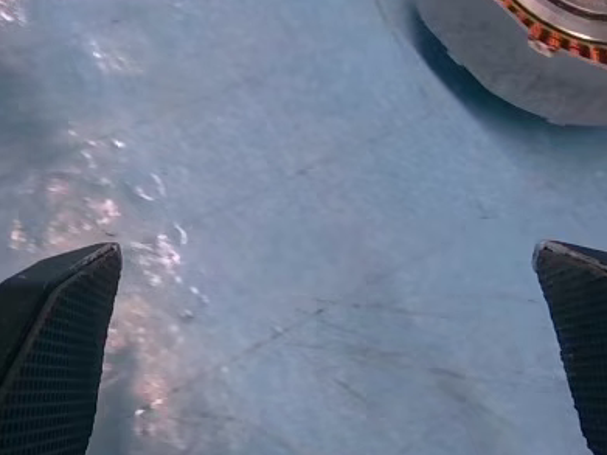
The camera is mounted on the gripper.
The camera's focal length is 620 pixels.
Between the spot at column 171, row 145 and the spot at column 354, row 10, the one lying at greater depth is the spot at column 354, row 10.
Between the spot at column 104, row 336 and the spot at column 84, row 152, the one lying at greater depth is the spot at column 84, row 152.
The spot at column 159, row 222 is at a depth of 0.16 m.
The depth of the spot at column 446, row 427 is 0.16 m.
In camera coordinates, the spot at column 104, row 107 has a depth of 0.17 m.
